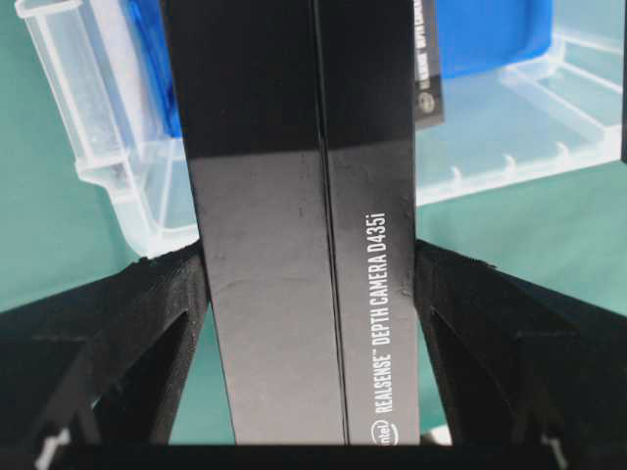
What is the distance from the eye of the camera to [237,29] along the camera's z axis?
0.445 ft

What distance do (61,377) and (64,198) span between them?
0.400 meters

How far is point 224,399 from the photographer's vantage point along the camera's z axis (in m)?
0.580

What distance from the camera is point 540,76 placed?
448 millimetres

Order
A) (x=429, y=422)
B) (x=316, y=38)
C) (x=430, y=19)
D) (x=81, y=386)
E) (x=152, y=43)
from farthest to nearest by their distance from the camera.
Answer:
(x=429, y=422)
(x=152, y=43)
(x=430, y=19)
(x=316, y=38)
(x=81, y=386)

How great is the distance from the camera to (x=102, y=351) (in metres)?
0.106

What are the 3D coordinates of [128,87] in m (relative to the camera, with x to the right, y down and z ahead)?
(-0.091, -0.074, 0.324)

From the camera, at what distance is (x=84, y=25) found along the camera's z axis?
10.54 inches

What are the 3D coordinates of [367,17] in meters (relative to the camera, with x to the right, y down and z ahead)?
(0.014, -0.047, 0.136)

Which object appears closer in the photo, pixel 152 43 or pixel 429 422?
pixel 152 43

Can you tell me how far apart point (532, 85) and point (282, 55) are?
34.2 cm

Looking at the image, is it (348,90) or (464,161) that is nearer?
(348,90)

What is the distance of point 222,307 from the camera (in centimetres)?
16.2

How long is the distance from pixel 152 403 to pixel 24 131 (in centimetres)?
35.8

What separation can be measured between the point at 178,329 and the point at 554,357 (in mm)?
87

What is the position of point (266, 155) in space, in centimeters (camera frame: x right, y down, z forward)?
(-0.9, -1.8, 14.7)

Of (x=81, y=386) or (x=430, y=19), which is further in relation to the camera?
(x=430, y=19)

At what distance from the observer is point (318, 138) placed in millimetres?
146

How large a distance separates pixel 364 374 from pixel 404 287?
1.12 inches

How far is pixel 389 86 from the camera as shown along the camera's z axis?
14.2 centimetres

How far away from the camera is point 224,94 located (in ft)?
0.462

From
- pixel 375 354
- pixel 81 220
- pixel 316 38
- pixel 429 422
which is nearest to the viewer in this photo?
pixel 316 38
